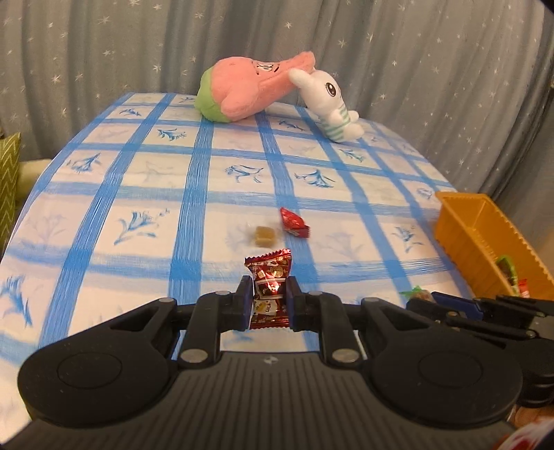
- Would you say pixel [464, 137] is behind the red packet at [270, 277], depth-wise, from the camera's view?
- yep
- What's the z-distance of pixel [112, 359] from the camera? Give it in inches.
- Maybe 2.0 inches.
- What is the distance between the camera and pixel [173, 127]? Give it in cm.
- I'd estimate 43.0 centimetres.
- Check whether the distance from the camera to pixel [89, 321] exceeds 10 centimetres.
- yep
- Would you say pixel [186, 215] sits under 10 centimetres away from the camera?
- nope
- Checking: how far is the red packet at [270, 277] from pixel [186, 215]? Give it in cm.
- Roughly 16.3 centimetres.
